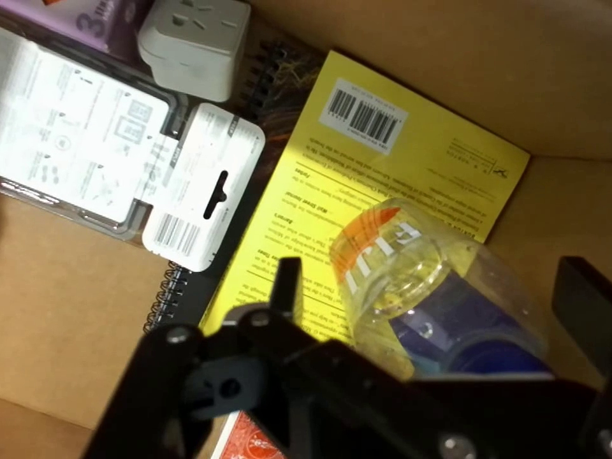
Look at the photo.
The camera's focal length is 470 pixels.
the yellow book at (348,192) / the black spiral notebook at (195,296) distance: 12.5 cm
camera-to-purple pack at (77,20) distance: 23.6 cm
sensor-to-black spiral notebook at (195,296) distance: 31.7 cm
farther item, point (598,437) vs the yellow book at (348,192): the yellow book at (348,192)
far object point (165,331) vs point (317,69): point (317,69)
spatial distance the purple pack at (77,20) to point (9,69): 6.9 cm
